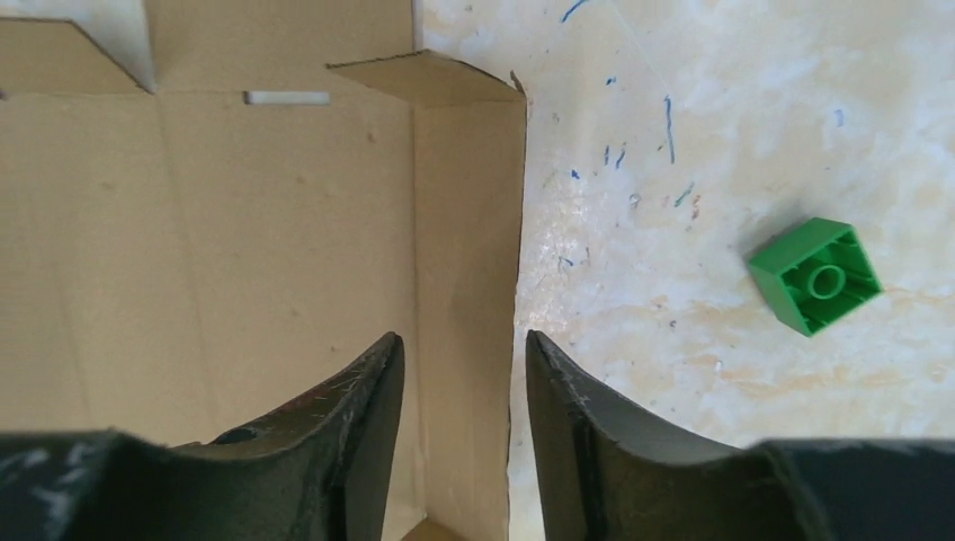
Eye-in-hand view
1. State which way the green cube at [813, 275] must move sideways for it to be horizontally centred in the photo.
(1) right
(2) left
2
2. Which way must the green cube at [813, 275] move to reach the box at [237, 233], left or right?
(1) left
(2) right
1
